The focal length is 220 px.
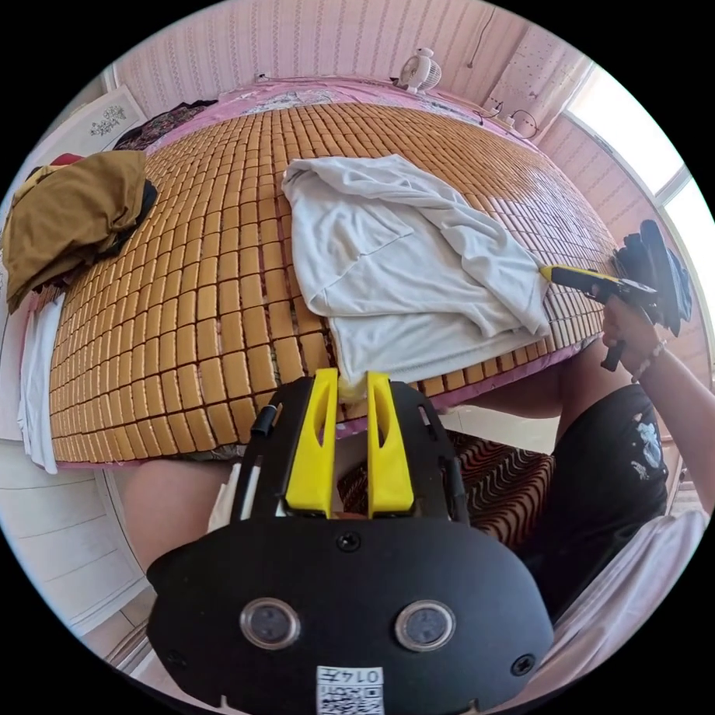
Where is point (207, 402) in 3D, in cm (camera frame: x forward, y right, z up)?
(15.8, -12.8, -3.7)

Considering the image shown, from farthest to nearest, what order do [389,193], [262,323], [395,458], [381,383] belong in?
[389,193] > [262,323] > [381,383] > [395,458]

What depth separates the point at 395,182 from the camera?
0.225 meters

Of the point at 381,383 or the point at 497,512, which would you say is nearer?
the point at 381,383

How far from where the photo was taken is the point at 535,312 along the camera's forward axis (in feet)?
0.670

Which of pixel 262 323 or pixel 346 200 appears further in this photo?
pixel 346 200

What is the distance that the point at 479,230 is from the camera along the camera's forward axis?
226 mm

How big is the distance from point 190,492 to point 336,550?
199 mm

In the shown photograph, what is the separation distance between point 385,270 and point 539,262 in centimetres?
24.8

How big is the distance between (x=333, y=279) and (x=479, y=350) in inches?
6.08

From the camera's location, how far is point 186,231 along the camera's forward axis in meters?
0.197

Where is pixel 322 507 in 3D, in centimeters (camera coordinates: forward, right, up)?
(5.6, -1.1, -4.5)

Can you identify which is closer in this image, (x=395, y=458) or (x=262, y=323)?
(x=395, y=458)

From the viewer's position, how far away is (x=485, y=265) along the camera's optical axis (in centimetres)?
21.3

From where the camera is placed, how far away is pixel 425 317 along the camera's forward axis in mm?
195

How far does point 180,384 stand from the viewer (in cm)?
15.6

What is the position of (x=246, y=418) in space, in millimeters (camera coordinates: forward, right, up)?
(162, -91, -49)

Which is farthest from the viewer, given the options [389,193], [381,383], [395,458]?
[389,193]

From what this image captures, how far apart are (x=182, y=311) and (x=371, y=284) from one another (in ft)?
0.615

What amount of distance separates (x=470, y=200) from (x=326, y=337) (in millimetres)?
311

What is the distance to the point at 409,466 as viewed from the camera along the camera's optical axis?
6.9 cm

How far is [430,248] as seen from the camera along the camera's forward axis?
219 mm

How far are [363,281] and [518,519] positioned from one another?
313mm
